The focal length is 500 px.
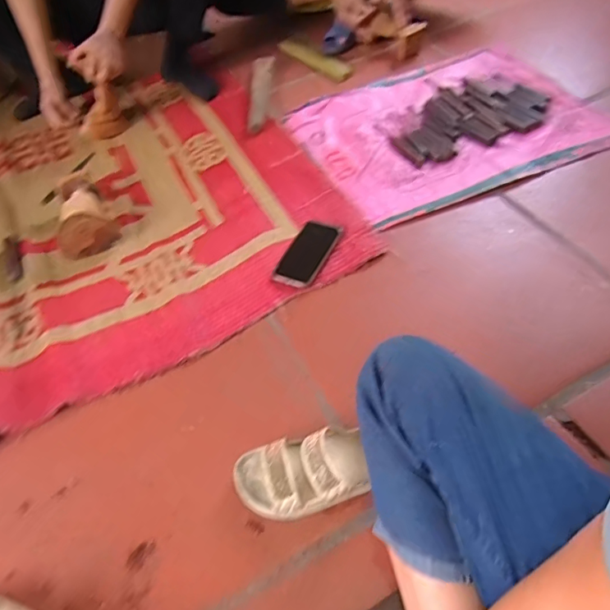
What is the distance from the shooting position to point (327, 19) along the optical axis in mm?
1330

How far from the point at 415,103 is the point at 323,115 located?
9.01 inches

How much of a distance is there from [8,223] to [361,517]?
2.895ft

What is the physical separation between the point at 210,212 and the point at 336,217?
0.829 ft

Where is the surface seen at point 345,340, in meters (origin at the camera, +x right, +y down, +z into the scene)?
(0.065, 0.057, 0.803)

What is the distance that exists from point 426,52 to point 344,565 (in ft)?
4.09

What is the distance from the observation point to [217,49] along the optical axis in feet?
4.43

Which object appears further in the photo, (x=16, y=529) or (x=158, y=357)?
(x=158, y=357)

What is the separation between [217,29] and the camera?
1314 millimetres

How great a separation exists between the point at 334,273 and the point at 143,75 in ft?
3.00

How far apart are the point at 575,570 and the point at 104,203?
980 mm

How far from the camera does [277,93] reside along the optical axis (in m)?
1.26

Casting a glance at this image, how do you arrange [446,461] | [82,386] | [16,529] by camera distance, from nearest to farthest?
[446,461]
[16,529]
[82,386]

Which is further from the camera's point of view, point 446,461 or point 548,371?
point 548,371

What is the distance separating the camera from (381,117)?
1.14 m

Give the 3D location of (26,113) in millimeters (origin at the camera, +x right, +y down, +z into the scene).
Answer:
(-748, -514, 1324)

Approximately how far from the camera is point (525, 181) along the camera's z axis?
953 millimetres

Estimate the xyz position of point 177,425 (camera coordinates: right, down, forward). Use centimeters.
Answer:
(-18.2, 17.2, 71.1)

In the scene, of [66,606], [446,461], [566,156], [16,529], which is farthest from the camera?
[566,156]

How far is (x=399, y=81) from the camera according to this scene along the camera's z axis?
1.25 metres

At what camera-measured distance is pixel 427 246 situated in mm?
871

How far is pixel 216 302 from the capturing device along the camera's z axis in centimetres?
85.4

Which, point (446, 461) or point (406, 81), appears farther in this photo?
point (406, 81)
